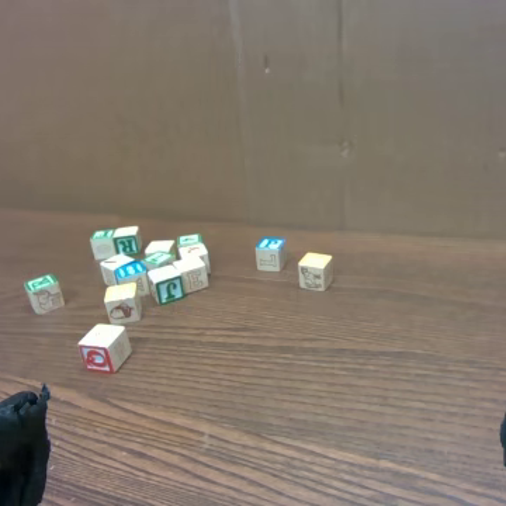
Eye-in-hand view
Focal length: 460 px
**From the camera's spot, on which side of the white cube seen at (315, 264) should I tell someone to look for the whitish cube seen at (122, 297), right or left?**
left

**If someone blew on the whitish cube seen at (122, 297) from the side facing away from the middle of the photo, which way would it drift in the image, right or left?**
right

